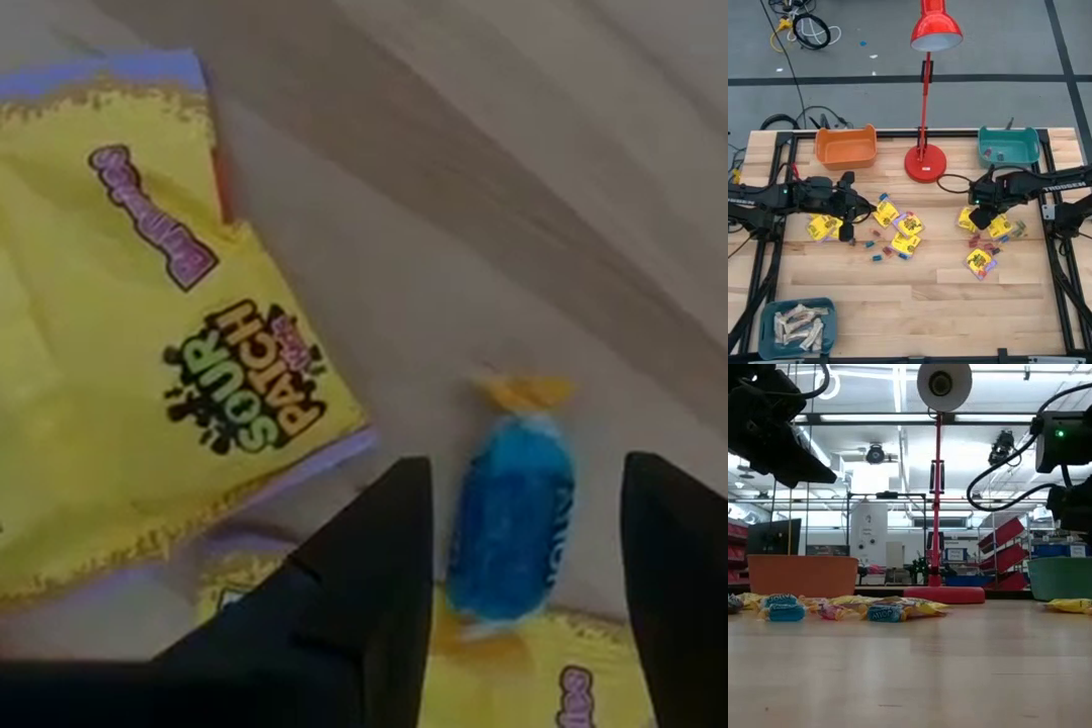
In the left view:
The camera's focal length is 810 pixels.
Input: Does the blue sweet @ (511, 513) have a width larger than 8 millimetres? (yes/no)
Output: yes
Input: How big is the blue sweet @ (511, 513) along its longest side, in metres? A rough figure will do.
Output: ~0.04 metres
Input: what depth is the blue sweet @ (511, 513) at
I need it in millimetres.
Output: ~131 millimetres
